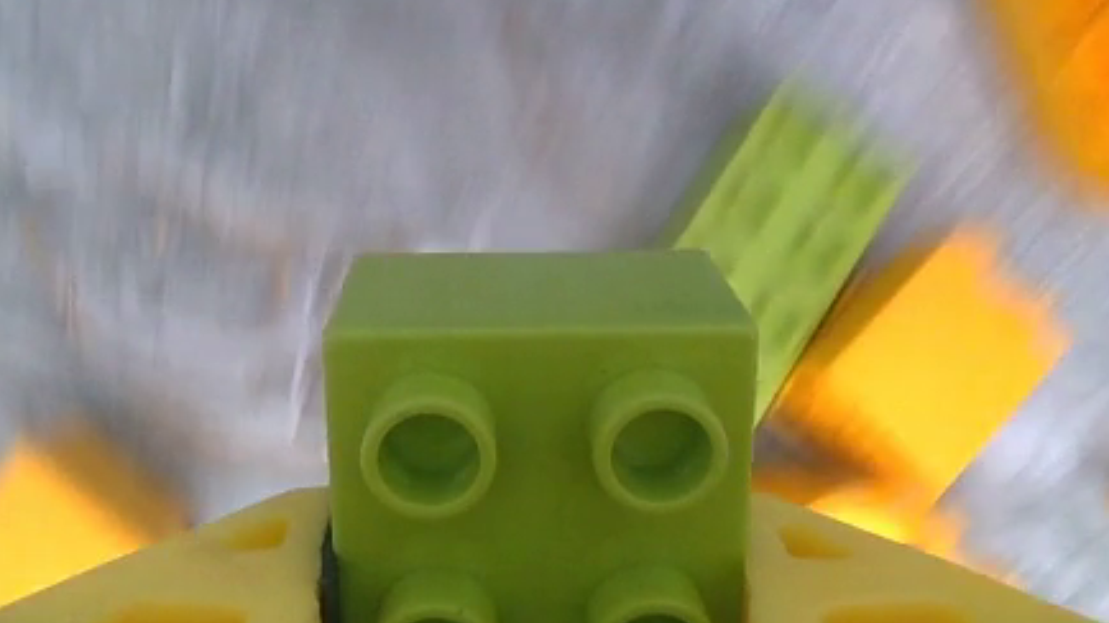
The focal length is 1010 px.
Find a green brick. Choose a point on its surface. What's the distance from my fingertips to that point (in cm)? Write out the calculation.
Where the fingertips would meet: at (532, 554), depth ≈ 9.3 cm
Green brick: at (543, 407), depth ≈ 7.0 cm
Ahead = object depth - fingertip depth = 7.0 - 9.3 = -2.3 cm
Right of the fingertips ≈ 0.0 cm
Down from the fingertips ≈ -1.9 cm
Straight-line distance = √(ahead² + right² + down²) = √((-2.3)² + 0.0² + (-1.9)²) = 3.0 cm
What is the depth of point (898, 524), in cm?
17.8
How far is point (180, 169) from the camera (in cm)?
19.5
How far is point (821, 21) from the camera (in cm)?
21.7
